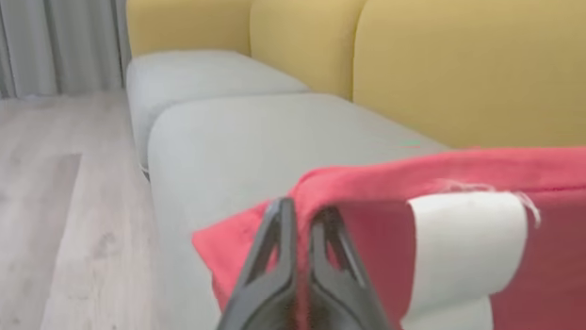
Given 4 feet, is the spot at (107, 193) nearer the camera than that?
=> No.
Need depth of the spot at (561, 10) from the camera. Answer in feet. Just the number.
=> 2.4
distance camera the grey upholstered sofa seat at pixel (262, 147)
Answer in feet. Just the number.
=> 2.7
